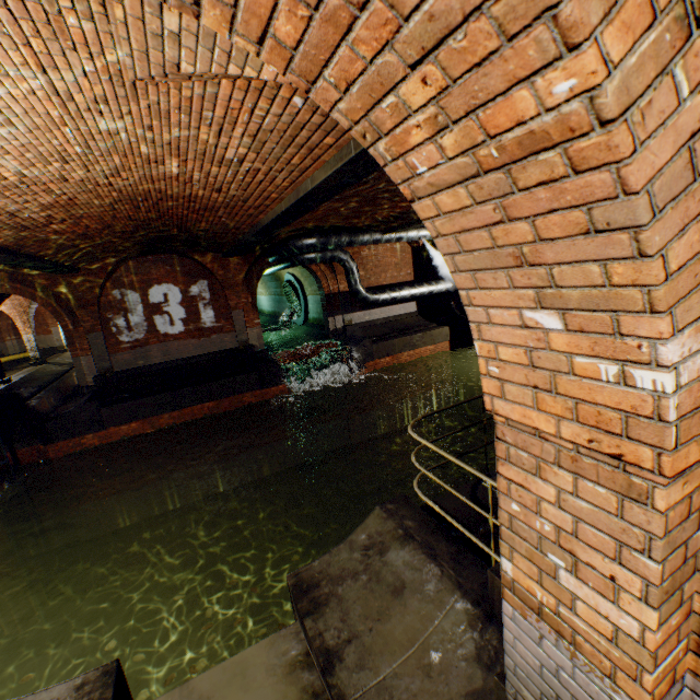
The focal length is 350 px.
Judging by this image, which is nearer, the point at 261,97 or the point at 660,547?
the point at 660,547

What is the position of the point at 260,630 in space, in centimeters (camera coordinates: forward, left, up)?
(458, 117, -367)

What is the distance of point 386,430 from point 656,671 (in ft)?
50.1

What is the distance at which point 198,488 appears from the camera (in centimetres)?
1290

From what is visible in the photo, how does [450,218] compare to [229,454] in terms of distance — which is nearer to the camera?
[450,218]

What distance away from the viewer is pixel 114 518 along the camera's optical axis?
38.8 feet

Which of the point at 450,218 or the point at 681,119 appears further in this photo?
the point at 450,218

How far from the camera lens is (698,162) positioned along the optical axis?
0.82 m

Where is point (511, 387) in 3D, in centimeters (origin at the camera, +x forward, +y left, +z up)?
(147, -68, -16)

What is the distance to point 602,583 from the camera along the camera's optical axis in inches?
52.6

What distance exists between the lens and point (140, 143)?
12.0 ft

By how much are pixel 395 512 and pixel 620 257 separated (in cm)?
405

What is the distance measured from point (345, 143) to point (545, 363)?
3.16 meters

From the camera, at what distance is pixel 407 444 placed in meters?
15.9

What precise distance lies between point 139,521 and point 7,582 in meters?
3.43

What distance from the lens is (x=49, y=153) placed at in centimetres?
359

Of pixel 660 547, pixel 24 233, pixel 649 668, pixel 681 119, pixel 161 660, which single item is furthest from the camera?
pixel 161 660

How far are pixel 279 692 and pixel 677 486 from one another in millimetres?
3666

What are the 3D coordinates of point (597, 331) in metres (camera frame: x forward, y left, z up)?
(1.06, -0.75, 0.05)

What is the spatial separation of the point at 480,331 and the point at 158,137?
3.83 meters

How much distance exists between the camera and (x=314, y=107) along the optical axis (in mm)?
2912

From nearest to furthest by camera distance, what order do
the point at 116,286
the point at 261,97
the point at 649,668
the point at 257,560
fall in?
the point at 649,668 → the point at 261,97 → the point at 257,560 → the point at 116,286

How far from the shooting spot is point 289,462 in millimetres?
14352
